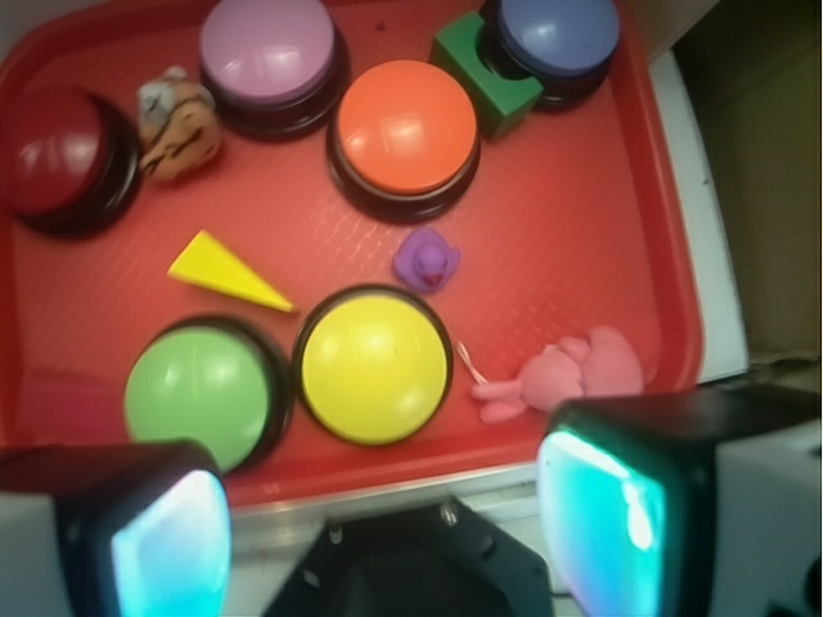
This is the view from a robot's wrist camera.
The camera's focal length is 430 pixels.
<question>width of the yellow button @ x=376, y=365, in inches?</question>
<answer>Approximately 2.8 inches.</answer>
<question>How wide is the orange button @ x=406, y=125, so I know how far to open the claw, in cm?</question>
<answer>Just about 7.2 centimeters.</answer>
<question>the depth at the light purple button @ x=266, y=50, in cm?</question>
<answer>The depth is 21.4 centimeters.</answer>
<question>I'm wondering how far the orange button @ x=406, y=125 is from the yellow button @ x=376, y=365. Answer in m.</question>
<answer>About 0.123 meters.</answer>
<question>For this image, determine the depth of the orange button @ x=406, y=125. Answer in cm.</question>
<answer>Estimated at 21.5 centimeters.</answer>
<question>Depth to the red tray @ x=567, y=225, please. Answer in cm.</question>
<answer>Maybe 25.2 centimeters.</answer>
